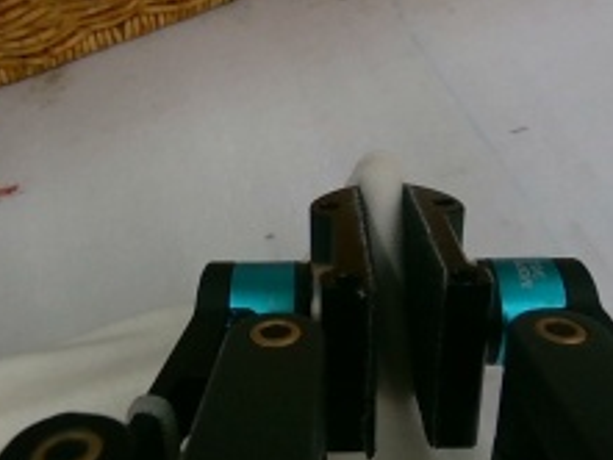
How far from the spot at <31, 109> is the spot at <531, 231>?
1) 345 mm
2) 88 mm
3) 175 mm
3
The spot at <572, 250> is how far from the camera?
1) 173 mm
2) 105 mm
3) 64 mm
1
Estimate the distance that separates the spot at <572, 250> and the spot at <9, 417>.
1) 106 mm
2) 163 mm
2
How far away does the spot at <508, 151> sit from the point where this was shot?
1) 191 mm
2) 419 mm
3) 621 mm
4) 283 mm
1
